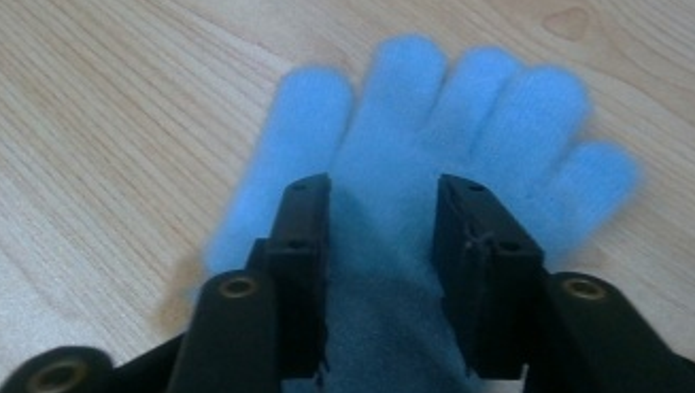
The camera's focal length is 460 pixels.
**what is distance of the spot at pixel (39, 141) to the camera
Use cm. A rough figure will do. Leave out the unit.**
12

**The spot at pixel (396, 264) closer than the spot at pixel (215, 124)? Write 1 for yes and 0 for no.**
1

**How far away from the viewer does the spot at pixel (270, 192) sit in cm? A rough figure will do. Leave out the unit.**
10

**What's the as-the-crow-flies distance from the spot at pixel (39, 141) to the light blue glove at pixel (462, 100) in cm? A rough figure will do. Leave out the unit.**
11

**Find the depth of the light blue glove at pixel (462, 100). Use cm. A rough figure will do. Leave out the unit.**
11

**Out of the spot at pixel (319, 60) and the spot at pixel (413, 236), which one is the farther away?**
spot at pixel (319, 60)

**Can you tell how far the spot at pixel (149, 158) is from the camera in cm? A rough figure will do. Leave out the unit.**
12

